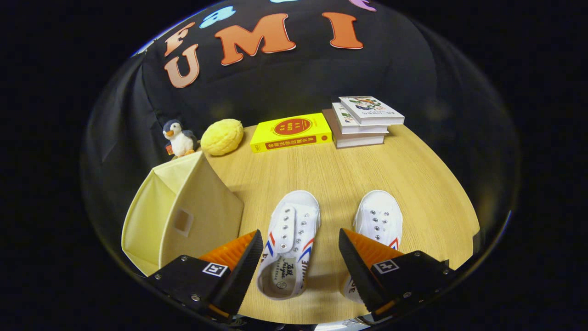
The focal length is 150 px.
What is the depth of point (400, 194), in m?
0.262
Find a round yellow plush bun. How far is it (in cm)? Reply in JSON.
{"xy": [223, 134], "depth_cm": 45.5}
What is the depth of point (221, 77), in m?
0.536
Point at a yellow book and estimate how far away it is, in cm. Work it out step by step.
Location: (301, 130)
Endpoints: (251, 137), (329, 126)
Size in the image = √((329 - 251)² + (137 - 126)²) = 79 px
True size ≈ 26.1 cm
Depth = focal length × true size / size in the image = 150 × 26.1 / 79 = 49.6 cm
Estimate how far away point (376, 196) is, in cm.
22.8
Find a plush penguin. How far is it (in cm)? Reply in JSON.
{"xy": [180, 137], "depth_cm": 48.9}
